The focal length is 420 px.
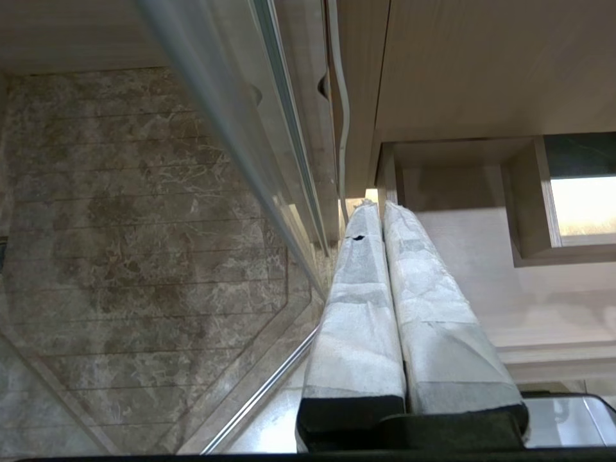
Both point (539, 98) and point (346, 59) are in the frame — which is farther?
point (539, 98)

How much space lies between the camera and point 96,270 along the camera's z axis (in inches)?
40.13

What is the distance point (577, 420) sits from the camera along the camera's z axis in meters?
0.69

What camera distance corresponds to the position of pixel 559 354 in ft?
1.93

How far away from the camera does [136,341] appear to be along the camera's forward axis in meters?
0.97

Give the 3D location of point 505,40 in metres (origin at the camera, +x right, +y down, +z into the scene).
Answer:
(0.190, -0.184, 0.388)

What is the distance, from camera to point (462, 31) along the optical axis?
37.6cm

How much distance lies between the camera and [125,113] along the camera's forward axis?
1.13 metres

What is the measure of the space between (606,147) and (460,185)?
0.33 m

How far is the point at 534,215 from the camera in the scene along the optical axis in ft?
2.21

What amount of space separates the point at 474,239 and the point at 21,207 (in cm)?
106.1

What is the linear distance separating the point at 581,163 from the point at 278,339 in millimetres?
748

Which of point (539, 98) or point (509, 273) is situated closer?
point (539, 98)

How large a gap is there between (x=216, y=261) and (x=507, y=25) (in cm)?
79.9

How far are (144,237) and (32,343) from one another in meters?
0.33

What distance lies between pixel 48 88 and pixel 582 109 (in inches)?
49.03

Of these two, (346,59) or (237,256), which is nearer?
(346,59)

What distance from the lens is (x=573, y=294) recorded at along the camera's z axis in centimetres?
73.0

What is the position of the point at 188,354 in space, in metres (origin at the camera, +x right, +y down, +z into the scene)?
(-0.267, 0.277, 0.956)

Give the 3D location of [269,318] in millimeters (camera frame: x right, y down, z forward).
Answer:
(-87, 201, 968)

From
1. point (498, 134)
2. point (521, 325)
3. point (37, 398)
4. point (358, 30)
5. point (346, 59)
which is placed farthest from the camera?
point (37, 398)

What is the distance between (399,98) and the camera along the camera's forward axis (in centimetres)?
49.7

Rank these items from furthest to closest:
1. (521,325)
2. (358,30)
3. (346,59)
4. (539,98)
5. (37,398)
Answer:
(37,398), (521,325), (539,98), (346,59), (358,30)
